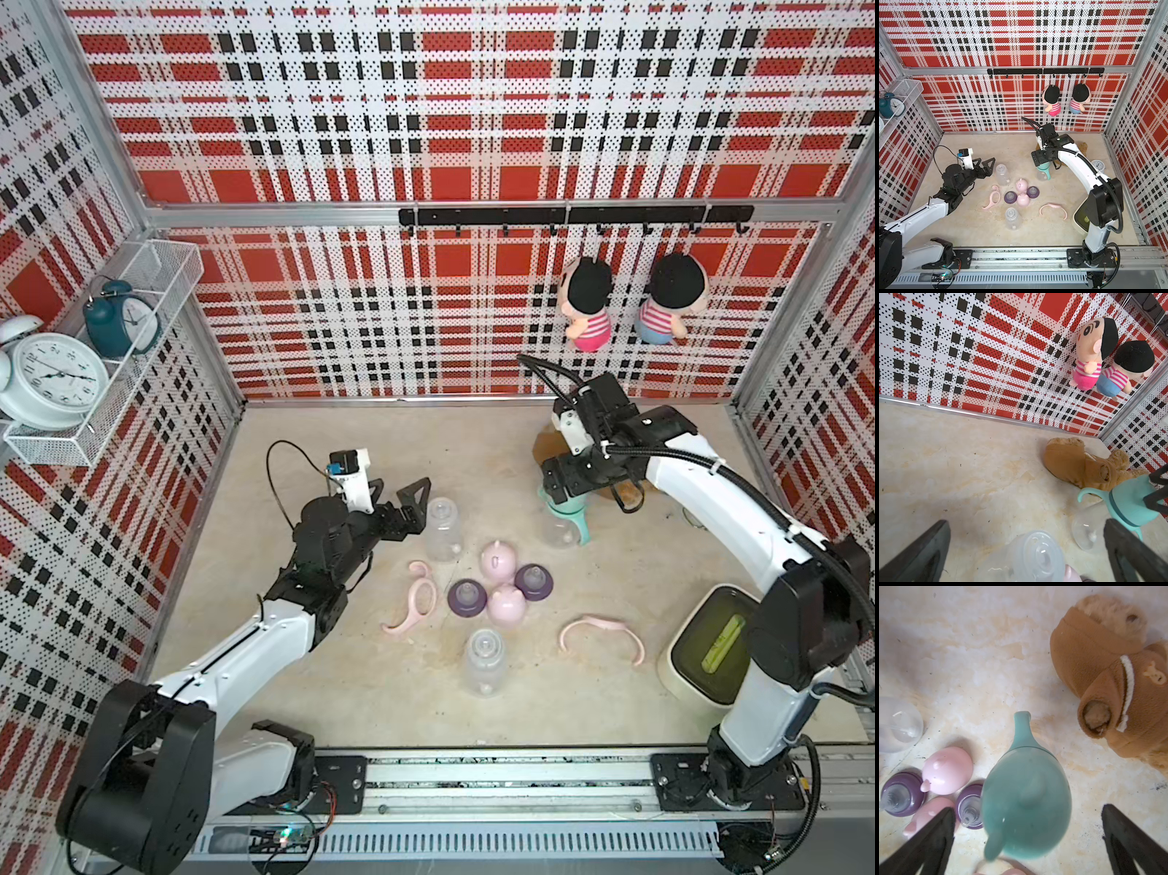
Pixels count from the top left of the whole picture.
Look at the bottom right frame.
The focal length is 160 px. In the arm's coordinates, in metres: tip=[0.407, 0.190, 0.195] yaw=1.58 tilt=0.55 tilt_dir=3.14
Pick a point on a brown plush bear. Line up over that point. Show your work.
Brown plush bear: pixel (1118, 686)
Where the gripper would land: (1027, 820)
Gap right in the picture ≈ 0.101 m
Gap up in the picture ≈ 0.101 m
Picture right, in the arm's axes = (cos(yaw), sin(yaw)) = (cos(1.58), sin(1.58)) = (-0.009, 1.000)
Picture up, in the arm's axes = (-sin(yaw), cos(yaw)) = (-1.000, -0.009)
Move = gap right × picture right + gap up × picture up = 0.101 × (-0.009, 1.000) + 0.101 × (-1.000, -0.009) = (-0.102, 0.100) m
New position = tip + move = (0.407, 0.190) + (-0.102, 0.100) = (0.305, 0.290) m
Length of the move = √((-0.102)² + 0.100²) = 0.143 m
Lined up before the move (within 0.02 m)? 0.143 ≥ 0.02, so no
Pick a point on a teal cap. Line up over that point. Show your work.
Teal cap: pixel (1026, 806)
Where the gripper would land: (1027, 820)
Gap right in the picture ≈ -0.001 m
Gap up in the picture ≈ 0.008 m
Picture right, in the arm's axes = (cos(yaw), sin(yaw)) = (cos(1.58), sin(1.58)) = (-0.009, 1.000)
Picture up, in the arm's axes = (-sin(yaw), cos(yaw)) = (-1.000, -0.009)
Move = gap right × picture right + gap up × picture up = -0.001 × (-0.009, 1.000) + 0.008 × (-1.000, -0.009) = (-0.008, -0.001) m
New position = tip + move = (0.407, 0.190) + (-0.008, -0.001) = (0.399, 0.189) m
Length of the move = √((-0.008)² + (-0.001)²) = 0.008 m
Lined up before the move (within 0.02 m)? 0.008 < 0.02, so yes
